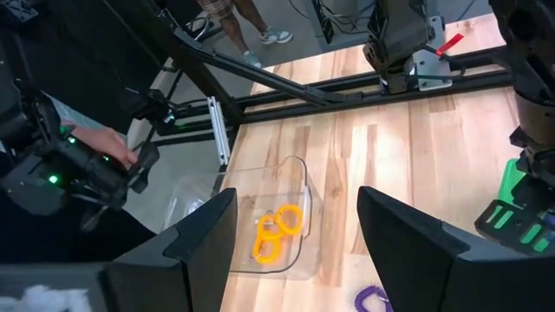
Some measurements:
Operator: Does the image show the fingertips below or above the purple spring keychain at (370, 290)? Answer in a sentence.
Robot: In the image, the fingertips are above the purple spring keychain at (370, 290).
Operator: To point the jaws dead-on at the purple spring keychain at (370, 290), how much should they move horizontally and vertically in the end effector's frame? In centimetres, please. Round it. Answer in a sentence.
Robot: To line the gripper up with the purple spring keychain at (370, 290) in its own frame, it should move 12 cm right and 25 cm down.
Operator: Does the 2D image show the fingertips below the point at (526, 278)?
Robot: No.
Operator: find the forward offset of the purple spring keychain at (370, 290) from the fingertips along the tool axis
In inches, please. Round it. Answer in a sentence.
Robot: Only counting the approach direction, the purple spring keychain at (370, 290) is forward of the fingertip plane by 8 in.
